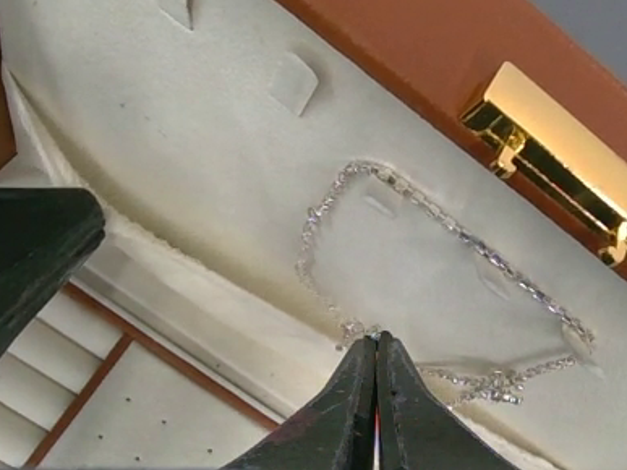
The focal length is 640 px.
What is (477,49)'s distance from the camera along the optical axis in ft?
0.270

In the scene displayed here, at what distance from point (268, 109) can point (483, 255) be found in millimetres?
52

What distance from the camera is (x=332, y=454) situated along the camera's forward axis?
80mm

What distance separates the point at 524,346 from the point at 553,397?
2.4 centimetres

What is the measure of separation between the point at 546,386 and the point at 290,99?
0.097 meters

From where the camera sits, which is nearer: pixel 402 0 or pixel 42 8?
pixel 402 0

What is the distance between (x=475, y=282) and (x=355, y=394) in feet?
0.155

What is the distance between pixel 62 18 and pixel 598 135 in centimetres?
11.8

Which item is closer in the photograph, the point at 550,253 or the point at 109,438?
the point at 550,253

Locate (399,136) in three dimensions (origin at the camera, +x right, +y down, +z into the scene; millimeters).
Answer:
(15, -17, 113)

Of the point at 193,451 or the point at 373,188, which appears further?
the point at 193,451

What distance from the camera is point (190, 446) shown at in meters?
0.222

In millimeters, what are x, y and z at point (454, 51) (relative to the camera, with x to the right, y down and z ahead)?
(18, -24, 82)

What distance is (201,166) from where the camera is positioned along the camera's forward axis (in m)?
0.165

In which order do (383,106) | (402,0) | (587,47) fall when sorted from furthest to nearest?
(587,47)
(383,106)
(402,0)

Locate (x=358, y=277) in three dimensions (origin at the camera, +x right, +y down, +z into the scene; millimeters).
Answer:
(12, 11, 166)

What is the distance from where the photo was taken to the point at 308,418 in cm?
9.4

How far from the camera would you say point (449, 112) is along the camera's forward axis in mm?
80

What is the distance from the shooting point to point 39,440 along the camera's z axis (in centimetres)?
21.6

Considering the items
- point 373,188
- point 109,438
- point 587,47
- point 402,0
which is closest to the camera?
point 402,0

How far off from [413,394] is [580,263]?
39 mm

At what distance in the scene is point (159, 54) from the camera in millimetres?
136

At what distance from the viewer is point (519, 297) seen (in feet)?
0.431
